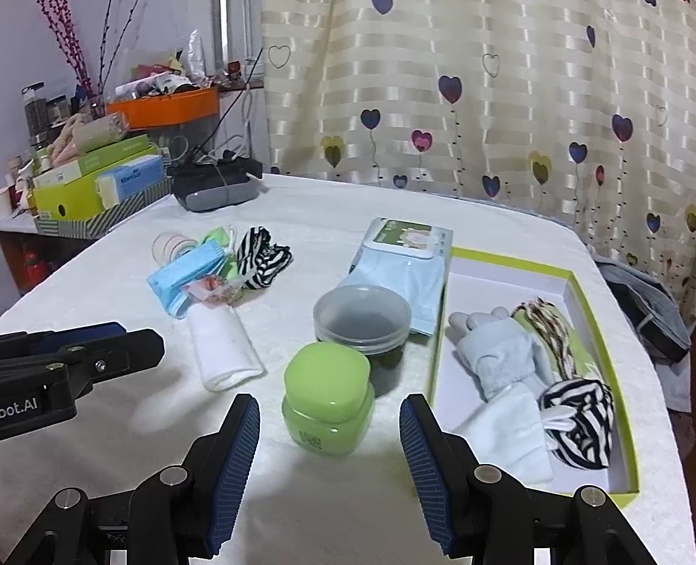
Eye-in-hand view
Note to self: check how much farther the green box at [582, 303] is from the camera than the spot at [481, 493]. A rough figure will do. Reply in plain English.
The green box at [582, 303] is 0.26 m farther back.

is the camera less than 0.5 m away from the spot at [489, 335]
Yes

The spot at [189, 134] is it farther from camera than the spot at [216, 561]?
Yes

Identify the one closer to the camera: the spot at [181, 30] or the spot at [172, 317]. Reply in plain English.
It's the spot at [172, 317].

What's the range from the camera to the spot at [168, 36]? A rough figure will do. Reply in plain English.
0.79 m or so.

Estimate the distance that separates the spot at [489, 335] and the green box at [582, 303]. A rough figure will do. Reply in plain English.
Estimated: 0.15 m.

